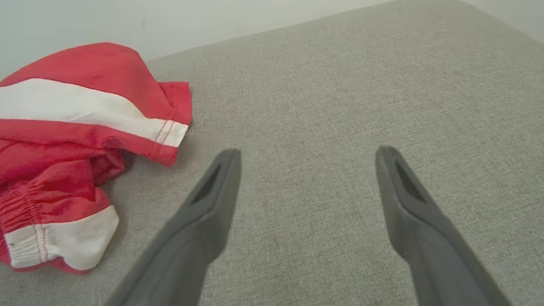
**Question:** With pixel x=504, y=156 as zero, what's the depth of pixel x=30, y=91, in centimeters? A rough figure will do. Digits only.
**Answer:** 6

**Question:** What's the distance from my viewpoint to pixel x=455, y=208, in centimeters? A rough figure will do. Digits only.
**Answer:** 20

**Question:** Pixel x=314, y=8: how much farther than pixel x=186, y=282, in centimeters? A rough figure will do. Digits only.
**Answer:** 55

**Question:** What's the camera's distance to pixel x=176, y=166, in centimeters? A rough figure will do. Digits only.
**Answer:** 28

**Question:** Now find how far pixel x=30, y=91 is from pixel x=407, y=128. Give it in centimeters. A rough figure will do. Digits only.
**Answer:** 29

